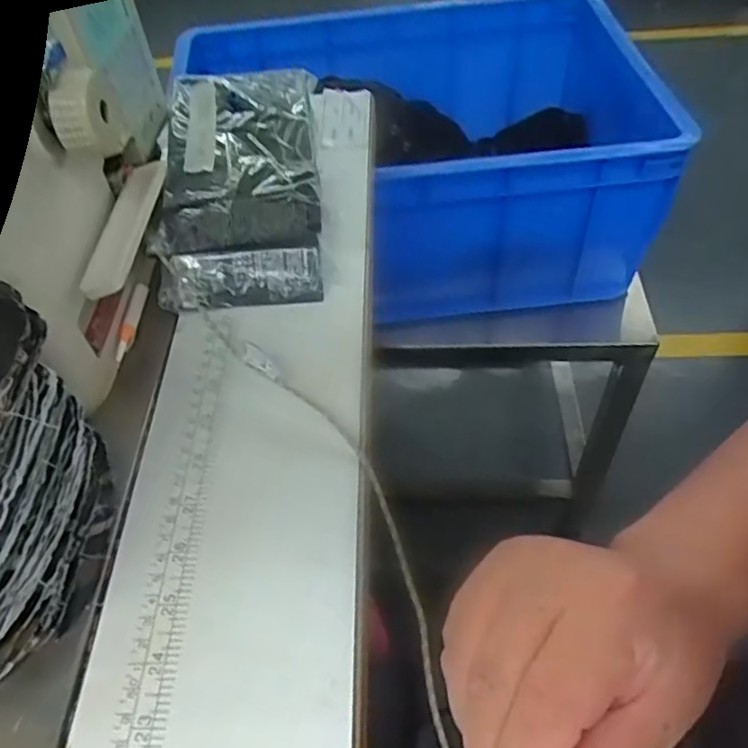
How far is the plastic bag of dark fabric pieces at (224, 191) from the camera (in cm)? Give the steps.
Edges: (231, 74), (231, 307)
True span ~ 15.7 cm
Span in the image = 307 - 74 = 233 px
Focal length ~ 660 px
Depth = focal length * true span / span in the image = 660 * 15.7 / 233 = 44.5 cm
